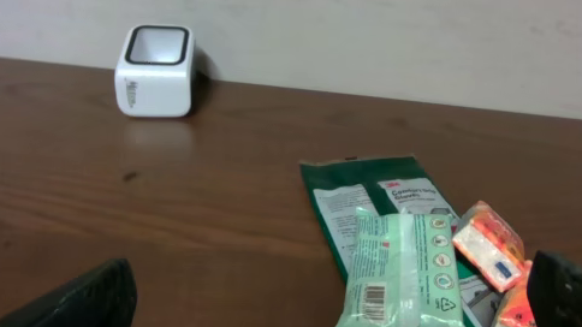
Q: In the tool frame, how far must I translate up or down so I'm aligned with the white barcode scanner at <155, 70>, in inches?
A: The gripper should go 1.6 inches down.
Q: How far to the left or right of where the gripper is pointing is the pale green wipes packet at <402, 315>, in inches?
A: Something like 1.9 inches to the right.
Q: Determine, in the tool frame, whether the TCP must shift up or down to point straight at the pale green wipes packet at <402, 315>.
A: Move down.
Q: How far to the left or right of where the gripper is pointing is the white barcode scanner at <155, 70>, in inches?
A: Something like 8.1 inches to the left.
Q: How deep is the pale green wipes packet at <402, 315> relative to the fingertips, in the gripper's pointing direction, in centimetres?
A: Roughly 10.5 centimetres ahead of the tips.
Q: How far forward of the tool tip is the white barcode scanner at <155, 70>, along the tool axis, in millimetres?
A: I'd say 392 millimetres.
